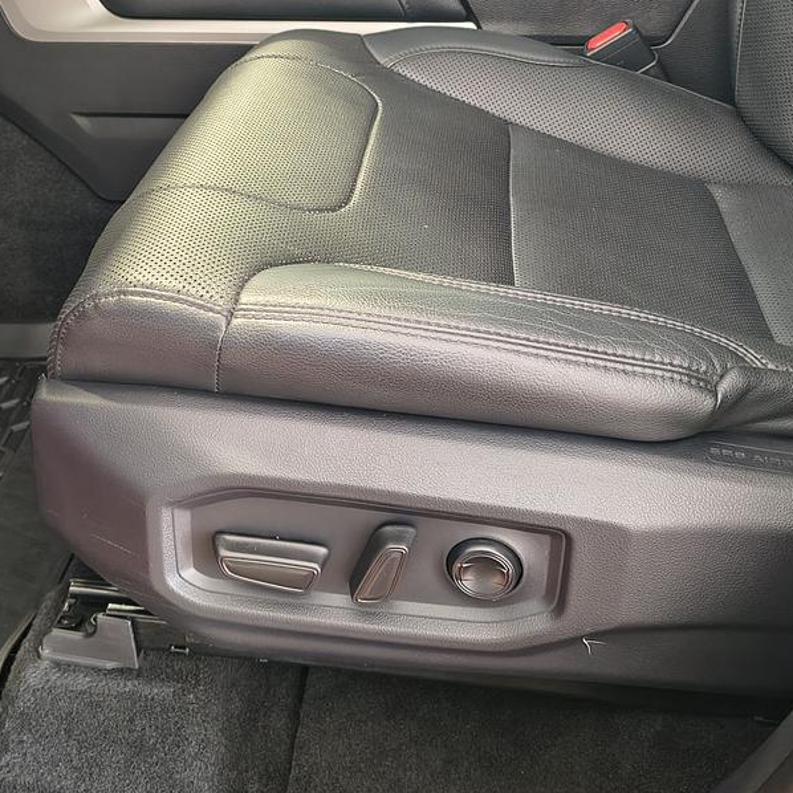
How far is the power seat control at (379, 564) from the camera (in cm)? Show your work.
Endpoints: (400, 524), (364, 605)
Physical size ≈ 5.8 cm
Size in the image = √((400 − 364)² + (605 − 524)²) = 89 px
Focal length ≈ 1180 px
Distance = focal length × physical size / size in the image = 1180 × 5.8 / 89 = 76.9 cm
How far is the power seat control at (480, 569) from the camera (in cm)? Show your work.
Endpoints: (446, 569), (523, 570)
Physical size ≈ 5.0 cm
Size in the image = √((523 − 446)² + (570 − 569)²) = 77 px
Distance = focal length × physical size / size in the image = 1180 × 5.0 / 77 = 76.6 cm
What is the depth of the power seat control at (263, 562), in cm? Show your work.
Endpoints: (213, 544), (325, 561)
Physical size ≈ 7.6 cm
Size in the image = √((325 − 213)² + (561 − 544)²) = 113 px
Distance = focal length × physical size / size in the image = 1180 × 7.6 / 113 = 79.4 cm
